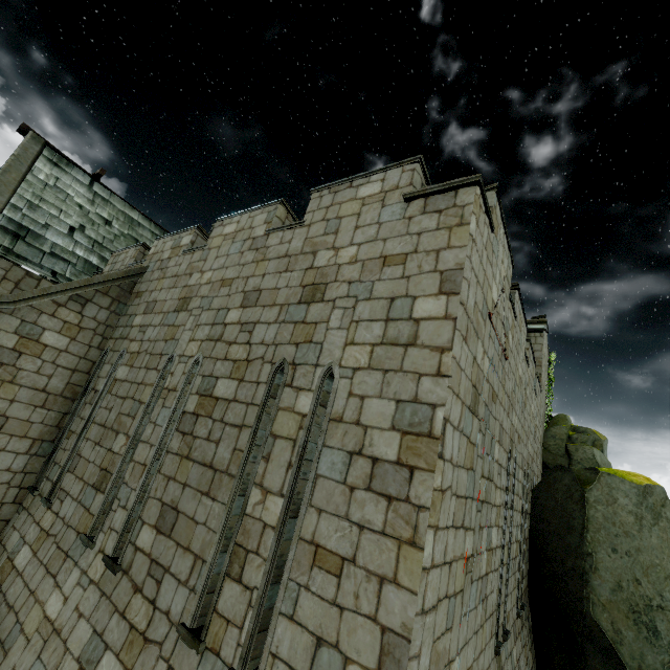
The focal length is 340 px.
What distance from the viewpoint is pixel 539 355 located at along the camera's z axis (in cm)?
1500

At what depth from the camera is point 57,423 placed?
8.41 meters

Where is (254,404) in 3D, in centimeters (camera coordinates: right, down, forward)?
(-125, 108, 521)

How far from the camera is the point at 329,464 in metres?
4.11

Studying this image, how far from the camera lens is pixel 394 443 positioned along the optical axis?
379cm

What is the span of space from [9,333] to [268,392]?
274 inches

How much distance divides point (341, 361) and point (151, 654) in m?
4.39

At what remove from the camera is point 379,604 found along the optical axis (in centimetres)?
319

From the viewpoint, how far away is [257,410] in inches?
202

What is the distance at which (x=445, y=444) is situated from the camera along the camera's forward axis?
3600 mm

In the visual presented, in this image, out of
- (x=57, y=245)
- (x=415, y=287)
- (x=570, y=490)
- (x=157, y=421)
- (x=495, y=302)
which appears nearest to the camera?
(x=415, y=287)

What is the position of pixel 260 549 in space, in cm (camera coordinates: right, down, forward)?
(-92, 262, 410)

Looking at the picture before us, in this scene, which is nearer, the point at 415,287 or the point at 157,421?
the point at 415,287

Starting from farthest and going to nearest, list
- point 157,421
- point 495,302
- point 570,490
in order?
point 570,490
point 157,421
point 495,302

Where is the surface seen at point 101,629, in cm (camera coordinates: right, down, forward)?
(-332, 419, 476)

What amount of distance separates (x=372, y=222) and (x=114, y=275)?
7.63 metres

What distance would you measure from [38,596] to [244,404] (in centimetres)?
499

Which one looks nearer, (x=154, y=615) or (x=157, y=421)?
(x=154, y=615)

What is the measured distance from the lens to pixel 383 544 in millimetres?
3398

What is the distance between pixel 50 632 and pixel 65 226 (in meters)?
12.7

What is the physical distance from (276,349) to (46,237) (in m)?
11.6

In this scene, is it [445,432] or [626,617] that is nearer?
[445,432]

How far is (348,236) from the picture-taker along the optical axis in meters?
5.75
